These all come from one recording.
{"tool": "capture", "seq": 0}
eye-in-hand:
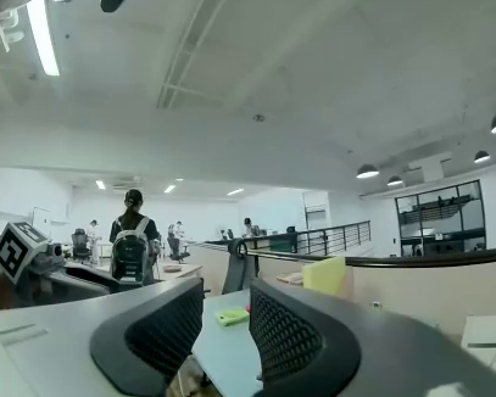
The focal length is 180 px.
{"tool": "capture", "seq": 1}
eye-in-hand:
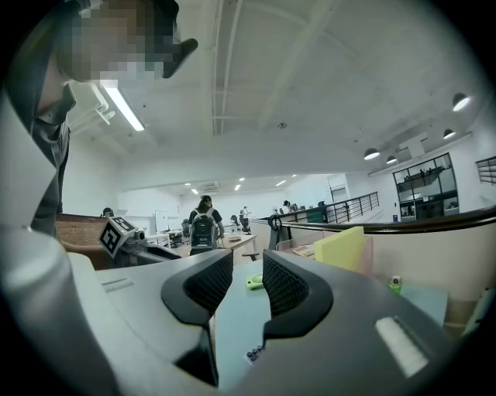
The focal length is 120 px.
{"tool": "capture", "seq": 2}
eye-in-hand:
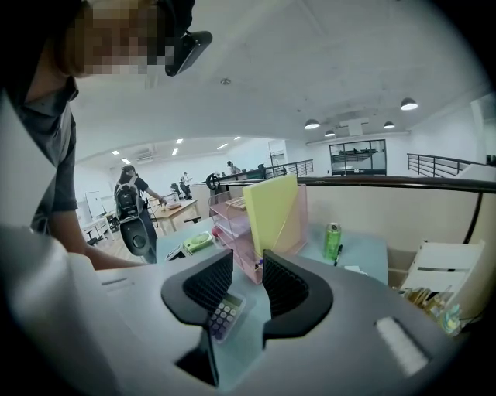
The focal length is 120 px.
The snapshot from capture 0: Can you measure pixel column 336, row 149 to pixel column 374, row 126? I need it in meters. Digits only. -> 1.31
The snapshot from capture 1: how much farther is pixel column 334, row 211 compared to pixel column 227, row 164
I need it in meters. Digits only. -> 1.18
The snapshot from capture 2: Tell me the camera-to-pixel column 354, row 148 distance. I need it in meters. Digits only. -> 4.86
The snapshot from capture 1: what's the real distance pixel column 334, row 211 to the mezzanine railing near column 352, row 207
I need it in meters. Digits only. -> 1.09
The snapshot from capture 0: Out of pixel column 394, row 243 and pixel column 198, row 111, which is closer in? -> pixel column 198, row 111
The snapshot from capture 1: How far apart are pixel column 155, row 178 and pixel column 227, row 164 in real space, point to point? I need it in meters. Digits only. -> 1.91
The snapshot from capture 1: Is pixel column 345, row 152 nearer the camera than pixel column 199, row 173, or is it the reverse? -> pixel column 199, row 173
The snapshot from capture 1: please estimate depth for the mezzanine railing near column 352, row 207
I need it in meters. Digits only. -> 4.10
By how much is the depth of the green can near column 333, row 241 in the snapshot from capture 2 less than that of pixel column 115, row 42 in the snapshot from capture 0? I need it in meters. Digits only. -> 1.13
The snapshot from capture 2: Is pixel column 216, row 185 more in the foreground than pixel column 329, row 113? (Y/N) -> Y.
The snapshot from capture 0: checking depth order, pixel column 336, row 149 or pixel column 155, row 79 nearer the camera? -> pixel column 155, row 79
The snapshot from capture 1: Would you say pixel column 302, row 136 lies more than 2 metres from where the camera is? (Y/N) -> Y.
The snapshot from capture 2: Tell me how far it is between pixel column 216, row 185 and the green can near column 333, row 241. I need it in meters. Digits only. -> 1.07
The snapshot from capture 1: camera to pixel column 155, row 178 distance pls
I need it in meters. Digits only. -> 2.51
